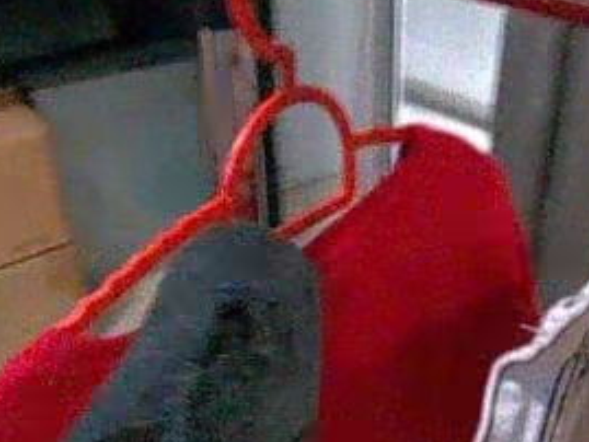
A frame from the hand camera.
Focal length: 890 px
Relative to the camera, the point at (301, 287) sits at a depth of 0.09 m.
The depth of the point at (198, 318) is 0.08 m.
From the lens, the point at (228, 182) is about 0.30 m away.
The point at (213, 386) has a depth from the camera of 0.07 m.
